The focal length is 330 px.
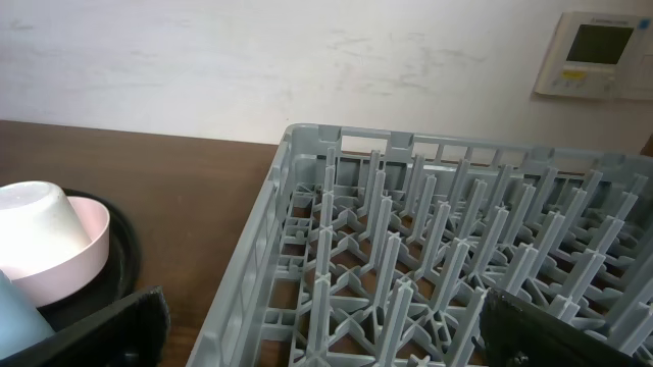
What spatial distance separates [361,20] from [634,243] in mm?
475

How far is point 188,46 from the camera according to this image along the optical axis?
0.56 meters

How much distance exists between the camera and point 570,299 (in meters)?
0.29

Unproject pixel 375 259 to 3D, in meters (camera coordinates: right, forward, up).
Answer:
(0.053, 0.335, -0.078)

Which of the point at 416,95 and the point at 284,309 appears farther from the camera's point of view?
the point at 416,95

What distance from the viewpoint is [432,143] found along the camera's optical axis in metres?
0.45

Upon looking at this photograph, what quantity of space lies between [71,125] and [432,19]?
0.69 meters

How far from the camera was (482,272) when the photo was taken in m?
0.33

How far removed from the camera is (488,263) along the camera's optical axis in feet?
1.09

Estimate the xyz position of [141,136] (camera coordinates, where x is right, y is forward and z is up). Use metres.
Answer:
(-0.345, 0.624, 0.088)

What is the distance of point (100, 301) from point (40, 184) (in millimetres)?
115

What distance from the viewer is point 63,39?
562 millimetres

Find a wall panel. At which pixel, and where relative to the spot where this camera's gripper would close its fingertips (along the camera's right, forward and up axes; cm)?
(598, 51), offset (44.4, 43.4, 24.6)

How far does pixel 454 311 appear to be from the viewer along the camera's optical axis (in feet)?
0.94

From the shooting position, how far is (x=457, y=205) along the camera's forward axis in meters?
0.45

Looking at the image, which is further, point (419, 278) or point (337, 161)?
point (337, 161)

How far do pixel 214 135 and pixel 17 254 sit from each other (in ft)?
1.33

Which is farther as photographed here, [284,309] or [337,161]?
[337,161]
